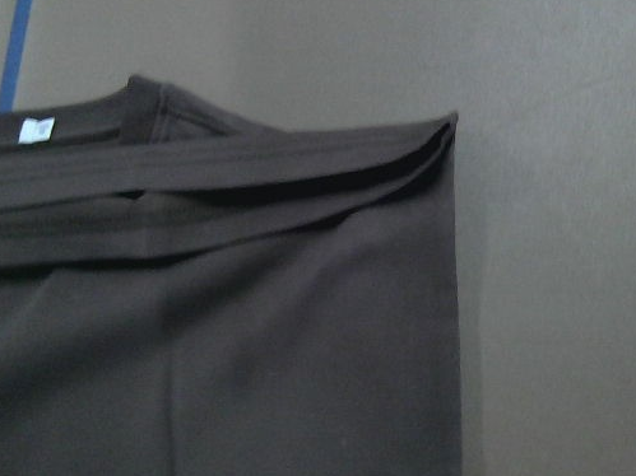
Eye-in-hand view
The point at (344, 231) appears at a camera distance of twenty-six centimetres.
The point at (244, 98) appears at a camera distance of twenty-nine centimetres.
Seen from the camera, the point at (283, 419) lies at a depth of twenty-four centimetres.
The camera sees the point at (268, 278) at a depth of twenty-six centimetres.
The camera sees the point at (12, 59) at a depth of thirty-three centimetres.
